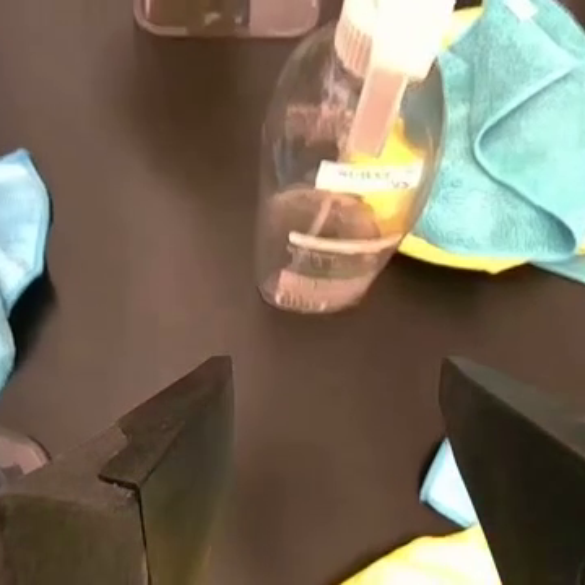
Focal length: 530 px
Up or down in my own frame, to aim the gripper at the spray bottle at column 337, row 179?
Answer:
To aim directly at the spray bottle at column 337, row 179, the end effector must shift, in its own frame, up.
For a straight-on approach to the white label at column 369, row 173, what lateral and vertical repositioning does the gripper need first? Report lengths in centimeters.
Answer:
The move is 1.7 centimeters to the right and 3.3 centimeters up.
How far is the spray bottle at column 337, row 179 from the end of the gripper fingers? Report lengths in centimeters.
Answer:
About 10.7 centimeters from the spray bottle at column 337, row 179.
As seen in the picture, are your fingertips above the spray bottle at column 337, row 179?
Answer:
No.
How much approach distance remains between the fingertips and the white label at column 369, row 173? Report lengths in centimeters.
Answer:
Something like 9.6 centimeters.
